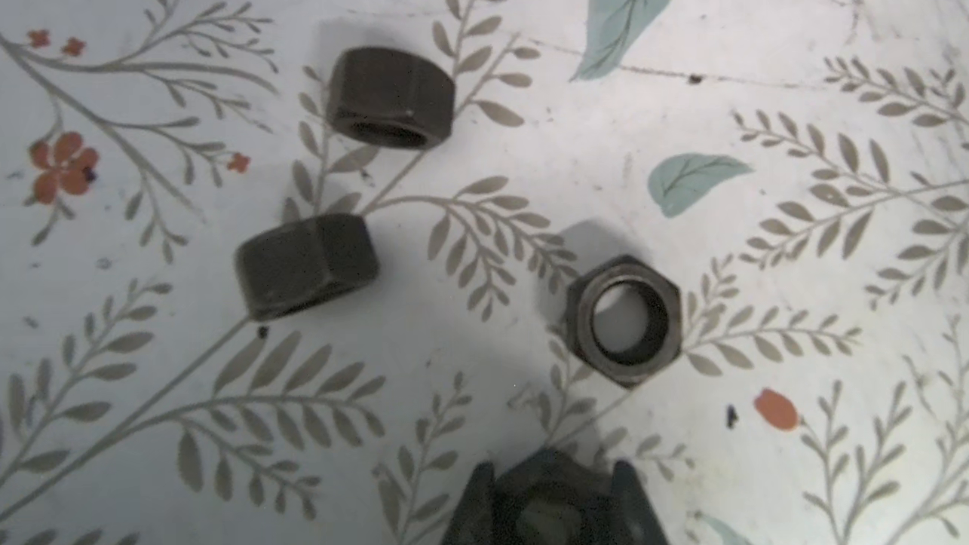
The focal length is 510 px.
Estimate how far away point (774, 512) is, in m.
0.103
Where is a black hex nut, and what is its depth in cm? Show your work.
Pixel: (628, 367)
Edge pixels: (575, 352), (678, 288)
Apparent span = √((678 - 575)² + (352 - 288)²) = 121 px
True span ≈ 2.2 cm
Depth = focal length · true span / apparent span = 510 · 2.2 / 121 = 9.3 cm
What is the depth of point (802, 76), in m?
0.117
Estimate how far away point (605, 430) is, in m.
0.102
